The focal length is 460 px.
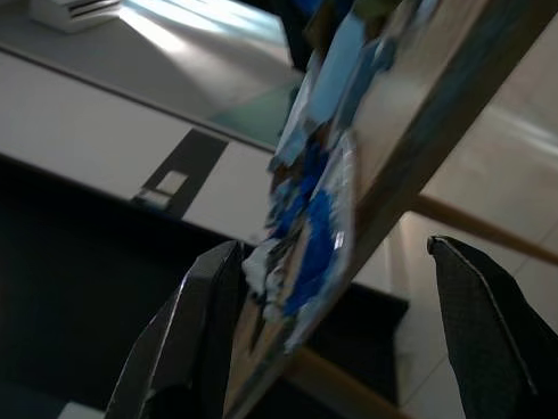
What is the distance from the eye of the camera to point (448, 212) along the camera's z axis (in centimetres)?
100.5

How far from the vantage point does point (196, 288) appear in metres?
0.09

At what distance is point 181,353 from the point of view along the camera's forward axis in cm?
7.3

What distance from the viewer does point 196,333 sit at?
0.251ft

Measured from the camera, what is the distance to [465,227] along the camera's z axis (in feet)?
3.35

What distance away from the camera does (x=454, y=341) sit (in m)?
0.09

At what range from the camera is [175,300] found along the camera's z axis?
0.281 ft

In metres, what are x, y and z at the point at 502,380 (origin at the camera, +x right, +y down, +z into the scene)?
(0.036, 0.027, 0.073)

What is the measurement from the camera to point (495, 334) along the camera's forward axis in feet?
0.25

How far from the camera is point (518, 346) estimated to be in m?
0.07
